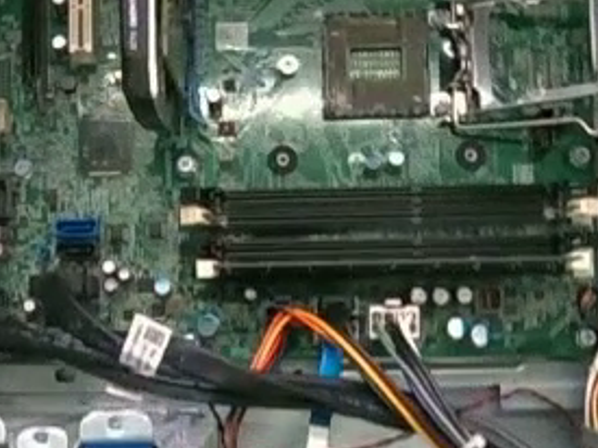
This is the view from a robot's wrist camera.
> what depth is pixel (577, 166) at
35.5 centimeters or so.
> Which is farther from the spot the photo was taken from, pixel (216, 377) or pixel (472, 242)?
Pixel (472, 242) is further away.
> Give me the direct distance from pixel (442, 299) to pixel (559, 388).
I get 6.4 centimeters.
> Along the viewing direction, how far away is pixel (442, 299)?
33.6 centimeters from the camera.
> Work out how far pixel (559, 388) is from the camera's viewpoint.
That's 35.0 centimeters.
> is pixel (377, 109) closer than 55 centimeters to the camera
Yes.
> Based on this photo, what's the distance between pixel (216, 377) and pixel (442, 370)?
~11.2 centimeters
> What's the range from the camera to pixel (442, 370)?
Its depth is about 34.6 centimeters.
